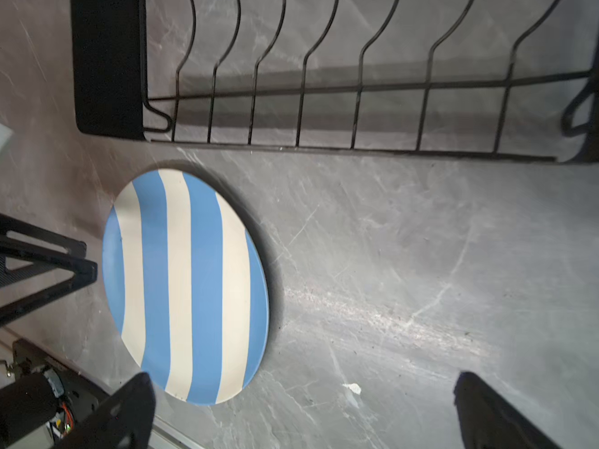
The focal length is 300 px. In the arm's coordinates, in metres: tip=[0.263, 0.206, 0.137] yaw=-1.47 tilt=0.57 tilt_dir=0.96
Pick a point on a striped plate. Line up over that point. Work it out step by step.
Striped plate: at (183, 269)
Where the gripper would land: (385, 280)
Gap right in the picture ≈ -0.185 m
Gap up in the picture ≈ -0.015 m (measured in the arm's xy plane; from this camera angle, the point appears above the landing spot)
Picture right, in the arm's axes = (cos(yaw), sin(yaw)) = (cos(-1.47), sin(-1.47)) = (0.101, -0.995)
Picture up, in the arm's axes = (-sin(yaw), cos(yaw)) = (0.995, 0.101)
Move = gap right × picture right + gap up × picture up = -0.185 × (0.101, -0.995) + (-0.015) × (0.995, 0.101) = (-0.034, 0.183) m
New position = tip + move = (0.263, 0.206) + (-0.034, 0.183) = (0.229, 0.389) m
Distance to move = √((-0.034)² + 0.183²) = 0.186 m
Lined up already (within 0.02 m)? 0.186 ≥ 0.02, so no
